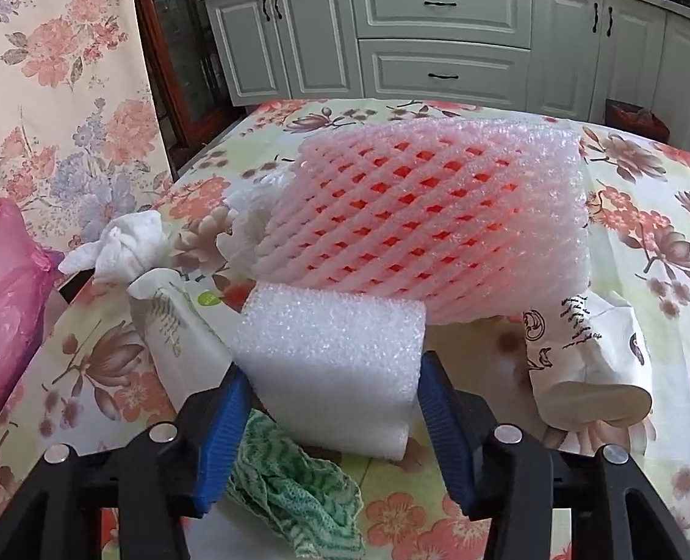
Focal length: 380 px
Q1. How far is the printed paper cup near (588, 354) from me, looking through this camera? In cm, please.
A1. 12.0

Q2. what is distance of the green patterned rag near (298, 495) to the camera
In cm, please.
A2. 11.2

Q3. Depth of the white foam block near (332, 354) from the viewer? In cm, please.
A3. 10.0

Q4. what is distance between the printed paper cup near (588, 354) and the green patterned rag near (298, 495)
In cm, please.
A4. 11.7

Q5. Is the spot at (110, 50) more remote from the camera than the spot at (456, 442)?
A5. yes

Q6. Give the depth of the spot at (343, 474) relative to the camera. In cm, please.
A6. 11.8

